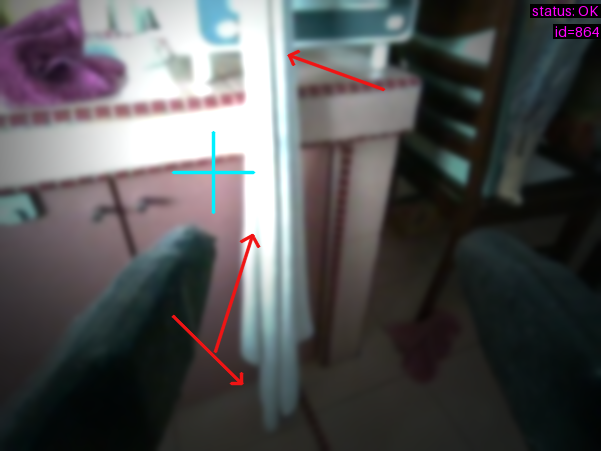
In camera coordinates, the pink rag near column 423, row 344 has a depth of 1.019 meters.
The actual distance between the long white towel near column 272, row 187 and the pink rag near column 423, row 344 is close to 0.758 meters.
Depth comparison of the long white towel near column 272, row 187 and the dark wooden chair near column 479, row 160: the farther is the dark wooden chair.
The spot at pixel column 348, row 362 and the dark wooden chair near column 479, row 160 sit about 0.601 meters from each other.
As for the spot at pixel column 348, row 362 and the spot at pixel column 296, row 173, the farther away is the spot at pixel column 348, row 362.
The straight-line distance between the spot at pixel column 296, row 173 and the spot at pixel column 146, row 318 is 0.438 meters.
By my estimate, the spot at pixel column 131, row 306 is 0.063 meters from the camera.
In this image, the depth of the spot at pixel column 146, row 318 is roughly 0.063 meters.
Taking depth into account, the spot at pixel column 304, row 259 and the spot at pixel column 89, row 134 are 0.342 meters apart.
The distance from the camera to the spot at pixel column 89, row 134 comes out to 0.412 meters.
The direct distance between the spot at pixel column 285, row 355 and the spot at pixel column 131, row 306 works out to 0.645 meters.
